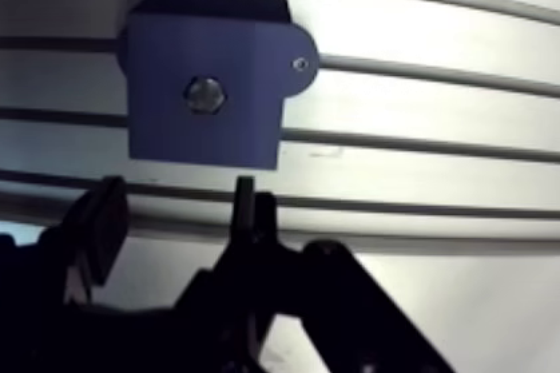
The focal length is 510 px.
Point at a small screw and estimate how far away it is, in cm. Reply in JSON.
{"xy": [203, 95], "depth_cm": 23.3}
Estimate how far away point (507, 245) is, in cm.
36.2
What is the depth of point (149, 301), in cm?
37.3
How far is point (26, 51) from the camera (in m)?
0.294
